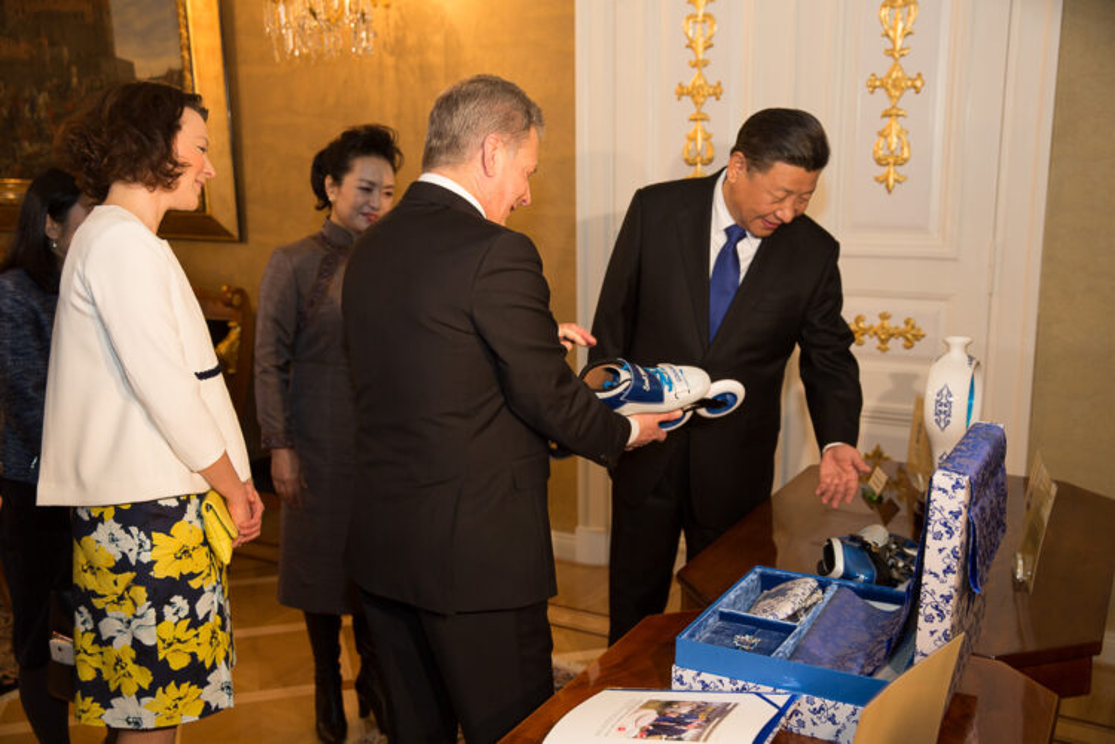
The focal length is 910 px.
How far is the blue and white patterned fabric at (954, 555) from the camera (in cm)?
118.2
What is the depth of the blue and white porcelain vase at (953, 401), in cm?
201.8
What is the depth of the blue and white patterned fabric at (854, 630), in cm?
136.7
